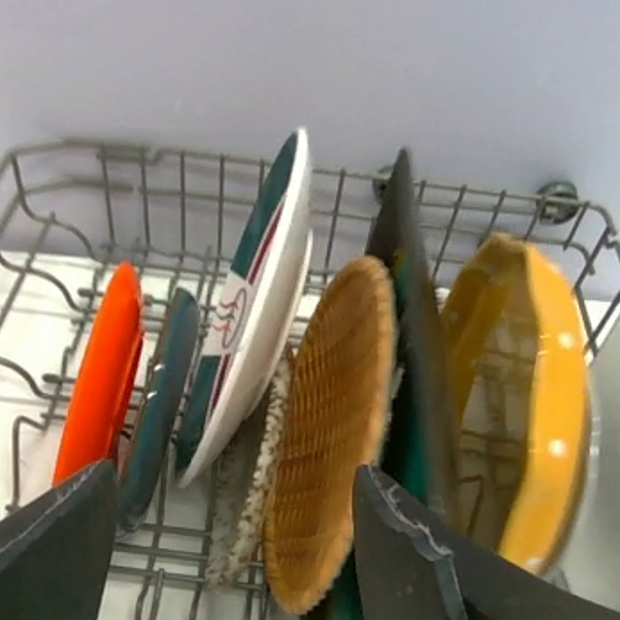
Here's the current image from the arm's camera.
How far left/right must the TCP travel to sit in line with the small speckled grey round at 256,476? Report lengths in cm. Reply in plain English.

Around 0.3 cm to the right.

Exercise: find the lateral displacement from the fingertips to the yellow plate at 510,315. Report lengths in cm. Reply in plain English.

Should be 12.0 cm to the right.

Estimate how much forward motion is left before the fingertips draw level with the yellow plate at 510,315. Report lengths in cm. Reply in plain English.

Still 15.6 cm.

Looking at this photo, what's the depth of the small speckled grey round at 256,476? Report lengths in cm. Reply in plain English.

The camera is 31.1 cm from the small speckled grey round at 256,476.

